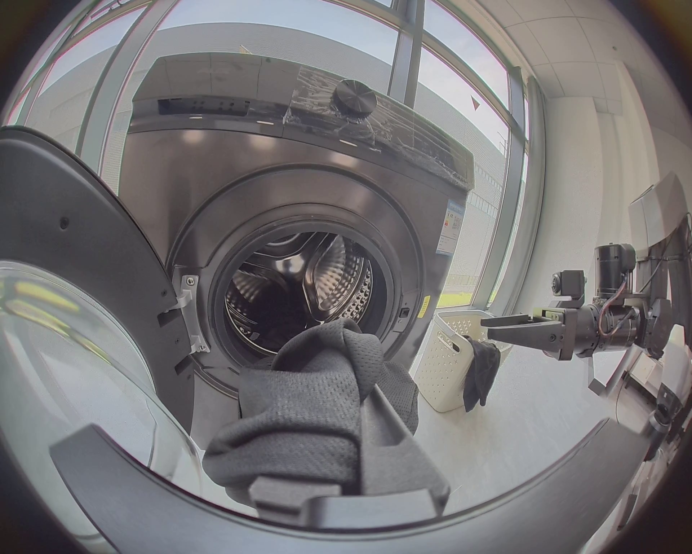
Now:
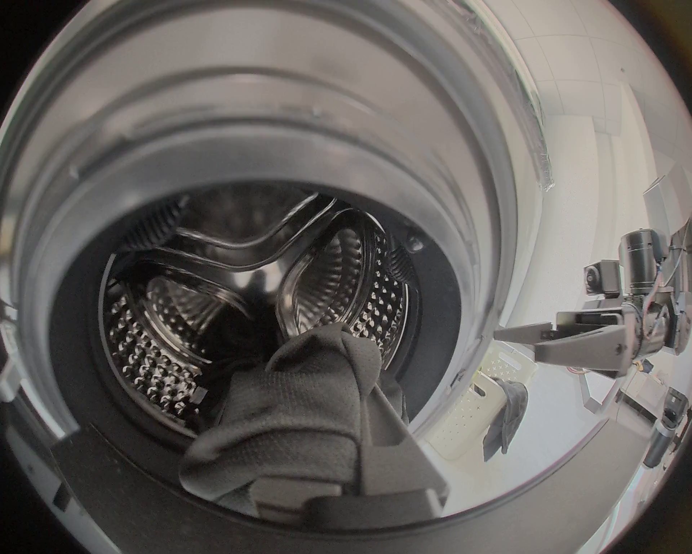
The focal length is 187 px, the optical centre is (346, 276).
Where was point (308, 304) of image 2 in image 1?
[323, 280]
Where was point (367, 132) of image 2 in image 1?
[326, 215]
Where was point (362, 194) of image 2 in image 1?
[326, 231]
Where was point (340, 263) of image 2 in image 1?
[344, 252]
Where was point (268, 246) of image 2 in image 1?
[295, 244]
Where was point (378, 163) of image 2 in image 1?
[329, 222]
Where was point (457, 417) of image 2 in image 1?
[442, 372]
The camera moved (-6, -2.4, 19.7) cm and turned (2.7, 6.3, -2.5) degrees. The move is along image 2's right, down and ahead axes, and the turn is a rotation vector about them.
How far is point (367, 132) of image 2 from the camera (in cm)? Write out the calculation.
Match in image 1: (326, 215)
Lens distortion: too large to triangulate
Depth ≈ 5.7 cm
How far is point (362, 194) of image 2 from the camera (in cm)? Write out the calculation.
Match in image 1: (326, 231)
Lens distortion: small
Corrected for the turn = (326, 231) rotated by (-2.7, -6.3, 2.5) degrees = (307, 238)
Parallax in x = 307 − 362 = -55 px
Pixels from centre = 307 − 346 = -39 px
Depth = (focal length × move right − pixels from centre × move ahead) / parallax = (187 × (-6) − (-39) × 19.7) / (-55) = (-1122 − (-768.3)) / (-55) = -353.7 / (-55) = 6.4 cm
